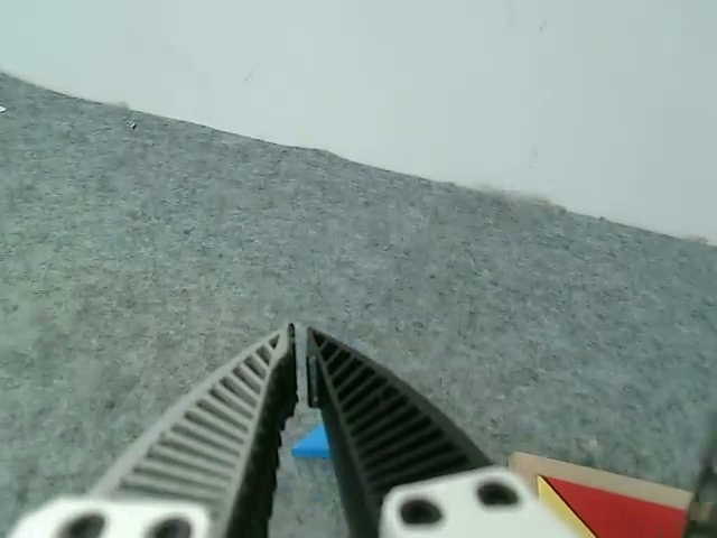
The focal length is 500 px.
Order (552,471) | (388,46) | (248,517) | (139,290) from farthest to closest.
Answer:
(388,46) > (139,290) > (552,471) > (248,517)

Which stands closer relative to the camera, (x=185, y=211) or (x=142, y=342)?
(x=142, y=342)

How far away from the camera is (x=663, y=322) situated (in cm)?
34.2

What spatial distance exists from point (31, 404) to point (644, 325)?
0.363 m

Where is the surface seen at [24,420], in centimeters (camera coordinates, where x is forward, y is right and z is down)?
(24.2, -16.0, 7.0)

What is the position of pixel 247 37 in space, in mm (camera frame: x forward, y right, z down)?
(462, -101, -216)

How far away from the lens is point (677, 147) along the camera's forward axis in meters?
0.391

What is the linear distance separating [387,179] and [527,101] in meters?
0.129

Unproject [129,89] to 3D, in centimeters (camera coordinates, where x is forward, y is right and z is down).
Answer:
(52.7, -23.7, -19.2)

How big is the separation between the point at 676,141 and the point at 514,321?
0.203m

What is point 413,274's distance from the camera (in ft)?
1.173

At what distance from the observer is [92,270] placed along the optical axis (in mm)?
322

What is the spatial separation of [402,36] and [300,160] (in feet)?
0.434

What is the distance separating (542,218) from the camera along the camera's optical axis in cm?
41.8

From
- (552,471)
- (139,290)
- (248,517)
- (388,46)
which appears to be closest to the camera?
(248,517)

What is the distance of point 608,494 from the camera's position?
0.234 metres

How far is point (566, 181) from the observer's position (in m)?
0.436

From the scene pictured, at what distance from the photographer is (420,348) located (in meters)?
0.305

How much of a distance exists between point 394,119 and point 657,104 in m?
0.206

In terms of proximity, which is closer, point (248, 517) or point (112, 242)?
point (248, 517)

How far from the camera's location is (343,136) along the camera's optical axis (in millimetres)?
482

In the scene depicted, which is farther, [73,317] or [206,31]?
[206,31]

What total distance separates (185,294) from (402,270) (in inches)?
5.79
